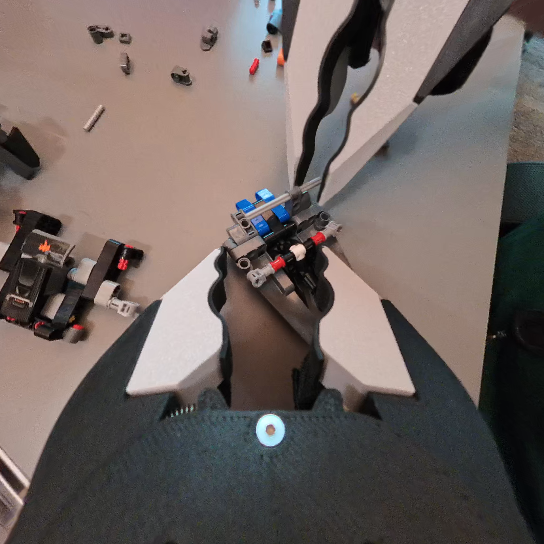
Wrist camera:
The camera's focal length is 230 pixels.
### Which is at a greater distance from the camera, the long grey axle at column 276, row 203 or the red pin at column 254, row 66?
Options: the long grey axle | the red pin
the red pin

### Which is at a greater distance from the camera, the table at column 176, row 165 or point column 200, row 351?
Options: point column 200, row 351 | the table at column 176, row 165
the table at column 176, row 165

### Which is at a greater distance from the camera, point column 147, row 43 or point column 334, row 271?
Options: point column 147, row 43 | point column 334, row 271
point column 147, row 43

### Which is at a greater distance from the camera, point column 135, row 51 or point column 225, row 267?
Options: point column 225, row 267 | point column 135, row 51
point column 135, row 51

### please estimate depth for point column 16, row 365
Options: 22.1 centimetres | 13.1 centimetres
13.1 centimetres

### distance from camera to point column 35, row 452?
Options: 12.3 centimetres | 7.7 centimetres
12.3 centimetres

